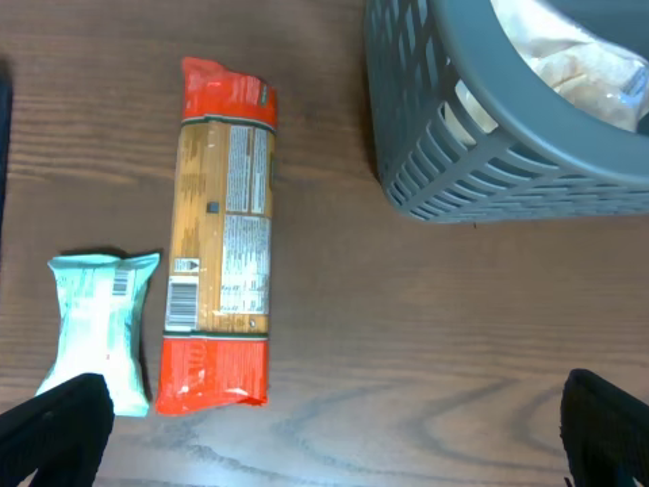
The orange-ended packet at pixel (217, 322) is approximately 8.0 centimeters in width.
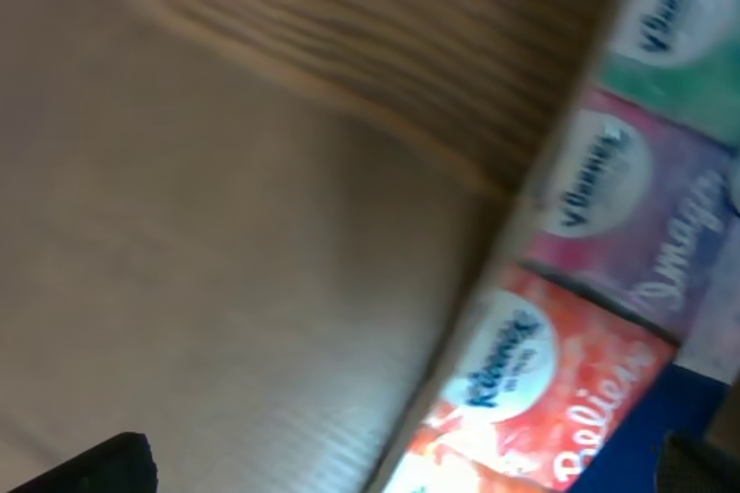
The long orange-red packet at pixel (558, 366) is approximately 4.6 centimeters in width.
